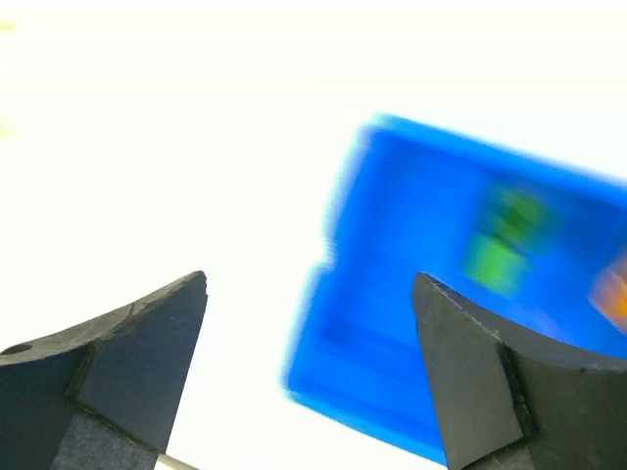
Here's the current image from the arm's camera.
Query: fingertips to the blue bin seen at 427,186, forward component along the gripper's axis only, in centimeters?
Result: 13.7
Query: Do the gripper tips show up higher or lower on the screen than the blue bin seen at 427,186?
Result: lower
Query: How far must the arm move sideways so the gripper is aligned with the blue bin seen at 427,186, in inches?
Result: 3.4 to the right
